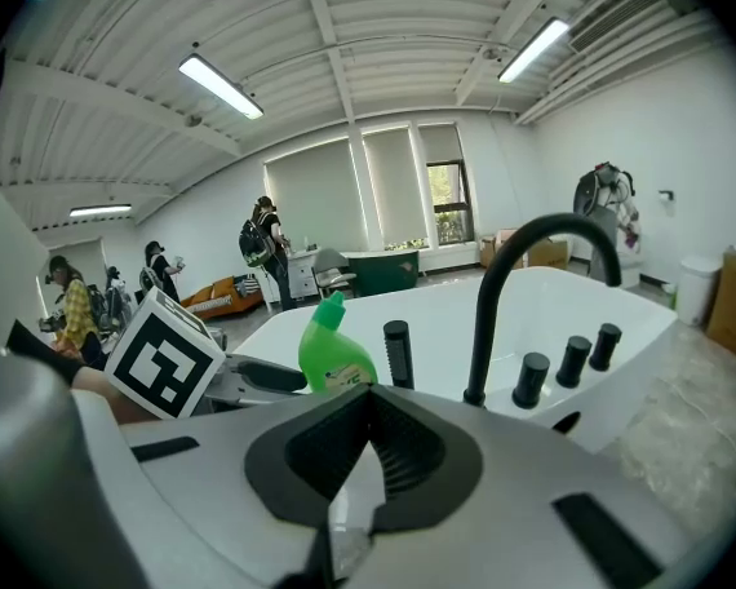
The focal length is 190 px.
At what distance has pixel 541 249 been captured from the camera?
182.3 cm

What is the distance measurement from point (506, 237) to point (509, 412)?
101.16 inches

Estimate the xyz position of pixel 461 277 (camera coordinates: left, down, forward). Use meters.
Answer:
(-1.407, -0.260, 2.762)

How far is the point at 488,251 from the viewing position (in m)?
2.598

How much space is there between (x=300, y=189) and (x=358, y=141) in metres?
1.221

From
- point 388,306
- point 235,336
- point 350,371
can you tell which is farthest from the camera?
point 235,336

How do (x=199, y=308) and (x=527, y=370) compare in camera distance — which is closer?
(x=527, y=370)

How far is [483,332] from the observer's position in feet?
0.664

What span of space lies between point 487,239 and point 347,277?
2.131 metres

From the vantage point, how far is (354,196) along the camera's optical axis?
294.9cm

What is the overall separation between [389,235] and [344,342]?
10.322 feet

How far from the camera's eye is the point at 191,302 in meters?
3.014

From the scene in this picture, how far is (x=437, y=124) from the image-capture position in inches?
99.15

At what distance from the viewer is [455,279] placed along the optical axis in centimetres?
268.4

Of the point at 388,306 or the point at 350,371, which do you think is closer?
the point at 350,371

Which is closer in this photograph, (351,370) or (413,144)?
(351,370)

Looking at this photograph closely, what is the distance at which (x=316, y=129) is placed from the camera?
254.8 centimetres

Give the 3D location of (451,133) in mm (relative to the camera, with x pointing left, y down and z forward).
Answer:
(-1392, -2690, 2557)

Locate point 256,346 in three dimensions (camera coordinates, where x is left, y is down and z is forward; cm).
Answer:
(40.9, 19.3, 64.9)

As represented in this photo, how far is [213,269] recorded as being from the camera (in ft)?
10.785

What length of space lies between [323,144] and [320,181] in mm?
647

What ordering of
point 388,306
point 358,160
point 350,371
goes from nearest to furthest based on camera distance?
point 350,371 < point 388,306 < point 358,160

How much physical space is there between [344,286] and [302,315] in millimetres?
2297
